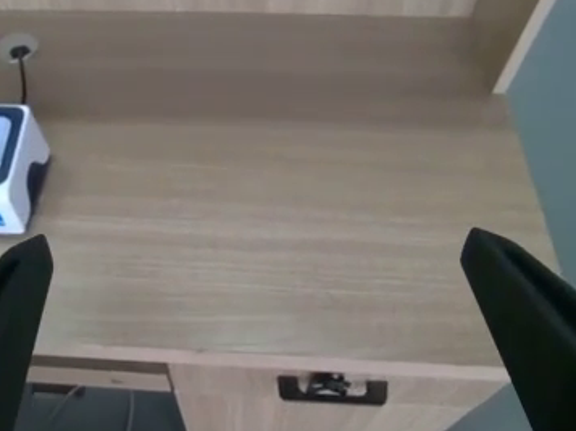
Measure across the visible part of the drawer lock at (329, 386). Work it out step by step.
Real size ≈ 10.6 cm
Edges: (277, 384), (385, 390)
Apparent size = √((385 − 277)² + (390 − 384)²) = 108 px
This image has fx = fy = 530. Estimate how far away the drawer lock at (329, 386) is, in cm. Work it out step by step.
Distance from the camera = focal length × real size ÷ apparent size = 530 × 10.6 ÷ 108 = 52.0 cm
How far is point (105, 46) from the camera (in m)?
0.654
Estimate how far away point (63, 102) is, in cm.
60.1
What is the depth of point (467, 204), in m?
0.510
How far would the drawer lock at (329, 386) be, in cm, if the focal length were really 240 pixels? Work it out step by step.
Distance from the camera = focal length × real size ÷ apparent size = 240 × 10.6 ÷ 108 = 23.6 cm
